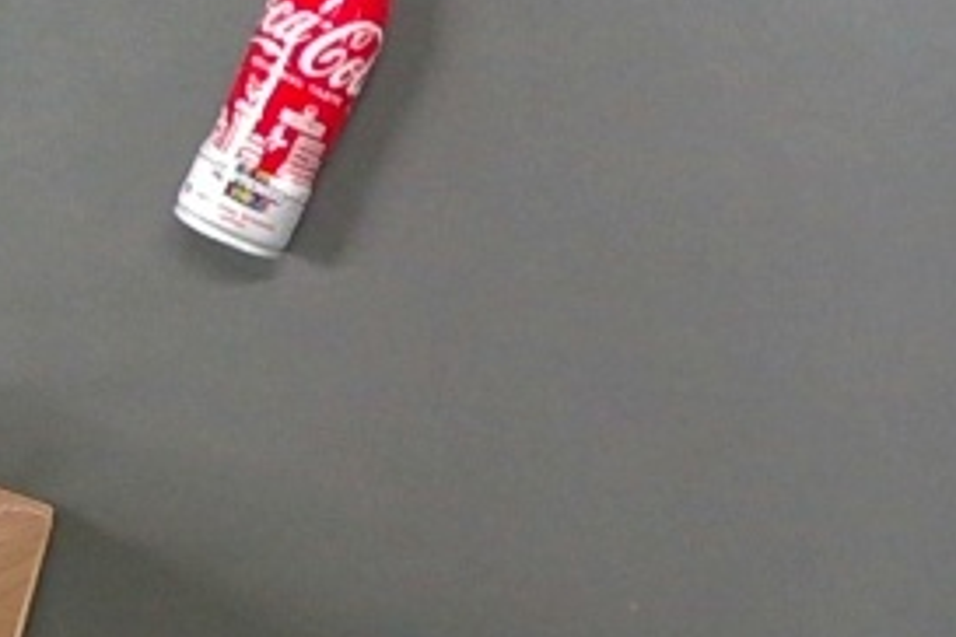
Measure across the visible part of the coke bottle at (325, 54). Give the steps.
Actual size ~ 4.9 cm
Opposite edges: (261, 24), (365, 73)
Size in the image = sqrt((365 - 261)**2 + (73 - 24)**2) = 115 px
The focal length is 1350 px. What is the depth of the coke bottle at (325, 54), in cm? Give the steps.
Distance = focal length * actual size / size in the image = 1350 * 4.9 / 115 = 57.5 cm
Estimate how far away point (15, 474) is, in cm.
64.7
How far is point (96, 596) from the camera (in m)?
0.652
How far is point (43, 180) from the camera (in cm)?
63.4
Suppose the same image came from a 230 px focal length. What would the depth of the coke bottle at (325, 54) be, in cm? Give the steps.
Distance = focal length * actual size / size in the image = 230 * 4.9 / 115 = 9.8 cm
